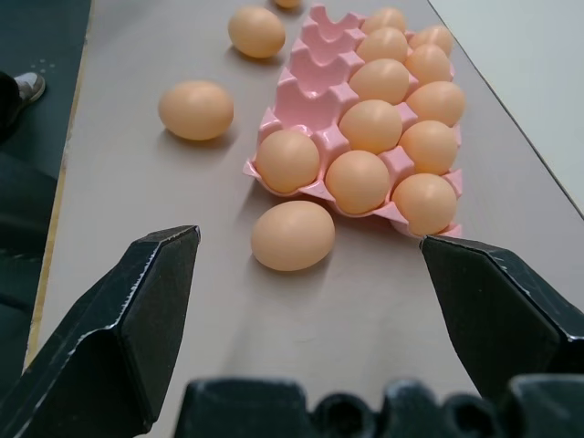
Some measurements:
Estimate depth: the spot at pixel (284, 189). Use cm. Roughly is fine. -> Approx. 21 centimetres
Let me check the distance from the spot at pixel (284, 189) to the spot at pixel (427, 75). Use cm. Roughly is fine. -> Approx. 17 centimetres
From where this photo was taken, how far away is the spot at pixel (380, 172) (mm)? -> Approx. 210 millimetres
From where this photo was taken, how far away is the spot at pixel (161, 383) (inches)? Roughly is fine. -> Approx. 3 inches
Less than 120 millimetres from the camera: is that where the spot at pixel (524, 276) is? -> Yes
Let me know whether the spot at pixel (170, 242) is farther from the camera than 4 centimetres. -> Yes
